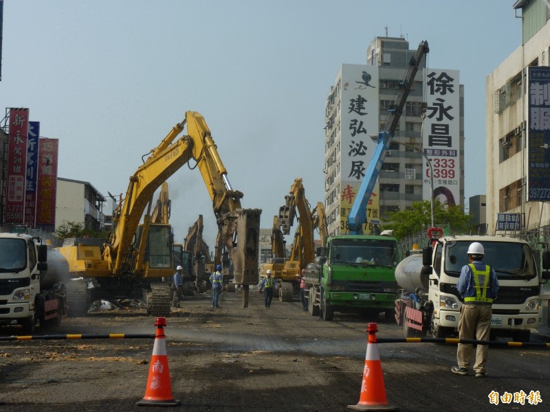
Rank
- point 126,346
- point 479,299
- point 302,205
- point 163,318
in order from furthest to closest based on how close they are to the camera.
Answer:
point 302,205 > point 126,346 > point 479,299 > point 163,318

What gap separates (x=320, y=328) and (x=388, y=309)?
4778mm

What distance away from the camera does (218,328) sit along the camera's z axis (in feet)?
79.3

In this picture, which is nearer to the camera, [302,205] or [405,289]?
[405,289]

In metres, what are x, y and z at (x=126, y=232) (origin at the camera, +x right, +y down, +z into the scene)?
(-5.28, 0.94, 30.84)

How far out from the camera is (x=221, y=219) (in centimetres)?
2806

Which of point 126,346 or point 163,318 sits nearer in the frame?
point 163,318

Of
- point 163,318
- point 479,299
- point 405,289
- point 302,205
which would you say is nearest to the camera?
point 163,318

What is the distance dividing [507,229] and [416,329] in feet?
75.9

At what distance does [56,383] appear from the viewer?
38.2 feet

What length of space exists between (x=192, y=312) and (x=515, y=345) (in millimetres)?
23754

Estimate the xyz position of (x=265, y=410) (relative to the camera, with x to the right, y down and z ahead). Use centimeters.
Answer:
(-10, 220, 935)

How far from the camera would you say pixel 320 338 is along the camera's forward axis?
20906mm

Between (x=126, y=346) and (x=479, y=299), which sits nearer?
(x=479, y=299)

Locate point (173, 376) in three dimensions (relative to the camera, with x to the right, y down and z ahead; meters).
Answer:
(-1.45, 2.44, 12.41)

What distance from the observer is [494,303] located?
58.4 feet

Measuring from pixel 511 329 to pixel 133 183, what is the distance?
54.2 feet

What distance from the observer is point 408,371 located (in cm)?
1330

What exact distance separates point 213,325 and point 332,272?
14.7 ft

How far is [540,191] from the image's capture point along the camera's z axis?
3531cm

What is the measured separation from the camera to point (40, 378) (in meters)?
12.3

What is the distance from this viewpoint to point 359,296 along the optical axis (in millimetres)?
27766

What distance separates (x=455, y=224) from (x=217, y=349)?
55906mm
